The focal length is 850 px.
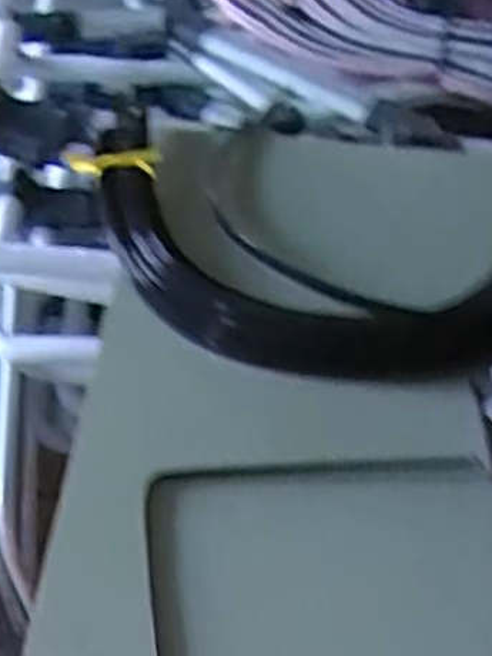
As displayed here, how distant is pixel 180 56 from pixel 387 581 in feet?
2.800

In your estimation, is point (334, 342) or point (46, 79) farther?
point (46, 79)

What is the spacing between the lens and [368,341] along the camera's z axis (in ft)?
2.374

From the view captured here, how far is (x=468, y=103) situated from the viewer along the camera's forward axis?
1.150 metres

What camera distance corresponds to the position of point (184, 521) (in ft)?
2.105

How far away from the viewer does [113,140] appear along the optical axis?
0.855 m

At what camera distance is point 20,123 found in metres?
1.096

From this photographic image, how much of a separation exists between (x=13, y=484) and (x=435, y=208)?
0.636 meters

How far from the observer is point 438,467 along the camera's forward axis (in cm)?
67.0

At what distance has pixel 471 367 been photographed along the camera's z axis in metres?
0.716

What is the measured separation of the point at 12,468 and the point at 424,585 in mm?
664

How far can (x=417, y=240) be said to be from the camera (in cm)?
91.7

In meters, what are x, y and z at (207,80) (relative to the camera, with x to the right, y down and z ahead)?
(-0.053, -0.343, 1.247)

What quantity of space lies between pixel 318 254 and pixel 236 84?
0.434 meters

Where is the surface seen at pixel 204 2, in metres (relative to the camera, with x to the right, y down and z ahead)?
(-0.058, -0.459, 1.280)

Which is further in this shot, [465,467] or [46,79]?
[46,79]

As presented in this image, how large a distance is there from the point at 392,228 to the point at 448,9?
365mm

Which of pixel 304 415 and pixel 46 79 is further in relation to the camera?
pixel 46 79

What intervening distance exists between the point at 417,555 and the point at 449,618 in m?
0.053

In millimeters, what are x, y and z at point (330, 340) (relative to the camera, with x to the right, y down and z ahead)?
(72, 11, 726)

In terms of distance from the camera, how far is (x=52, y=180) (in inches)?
47.09
